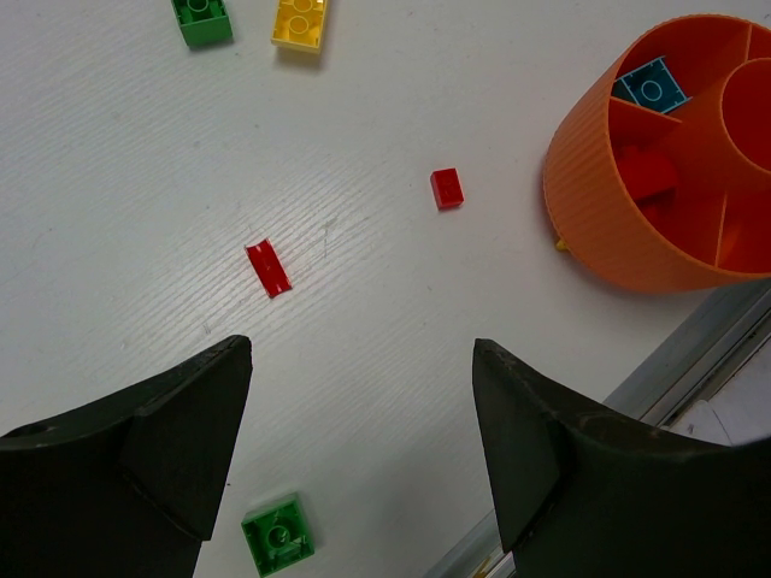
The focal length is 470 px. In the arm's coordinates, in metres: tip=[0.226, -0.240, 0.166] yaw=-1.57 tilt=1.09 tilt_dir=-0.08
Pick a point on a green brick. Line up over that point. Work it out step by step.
Green brick: at (278, 535)
Where the gripper would land: (332, 367)
Error right in the picture ~ -0.029 m
Error up in the picture ~ -0.094 m
Picture right, in the arm's axes = (cos(yaw), sin(yaw)) = (cos(-1.57), sin(-1.57)) = (0.001, -1.000)
Picture up, in the arm's axes = (-sin(yaw), cos(yaw)) = (1.000, 0.001)
Move = error right * picture right + error up * picture up = -0.029 * (0.001, -1.000) + (-0.094) * (1.000, 0.001) = (-0.094, 0.029) m
Goal = tip + move = (0.226, -0.240) + (-0.094, 0.029) = (0.132, -0.211) m
Length of the move = sqrt((-0.094)**2 + 0.029**2) = 0.098 m
Lined up to begin with (within 0.02 m)? 0.098 >= 0.02, so no
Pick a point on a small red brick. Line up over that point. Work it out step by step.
Small red brick: at (446, 188)
Where the gripper would land: (332, 367)
Error right in the picture ~ 0.073 m
Error up in the picture ~ 0.118 m
Picture right, in the arm's axes = (cos(yaw), sin(yaw)) = (cos(-1.57), sin(-1.57)) = (0.001, -1.000)
Picture up, in the arm's axes = (-sin(yaw), cos(yaw)) = (1.000, 0.001)
Move = error right * picture right + error up * picture up = 0.073 * (0.001, -1.000) + 0.118 * (1.000, 0.001) = (0.118, -0.073) m
Goal = tip + move = (0.226, -0.240) + (0.118, -0.073) = (0.344, -0.313) m
Length of the move = sqrt(0.118**2 + (-0.073)**2) = 0.139 m
Lined up to begin with (within 0.02 m)? 0.139 >= 0.02, so no
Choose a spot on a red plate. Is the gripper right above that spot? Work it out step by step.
Red plate: at (268, 267)
Where the gripper would land: (332, 367)
Error right in the picture ~ -0.042 m
Error up in the picture ~ 0.061 m
Picture right, in the arm's axes = (cos(yaw), sin(yaw)) = (cos(-1.57), sin(-1.57)) = (0.001, -1.000)
Picture up, in the arm's axes = (-sin(yaw), cos(yaw)) = (1.000, 0.001)
Move = error right * picture right + error up * picture up = -0.042 * (0.001, -1.000) + 0.061 * (1.000, 0.001) = (0.061, 0.042) m
Goal = tip + move = (0.226, -0.240) + (0.061, 0.042) = (0.287, -0.198) m
Length of the move = sqrt(0.061**2 + 0.042**2) = 0.074 m
Lined up (within 0.02 m)? 0.074 >= 0.02, so no
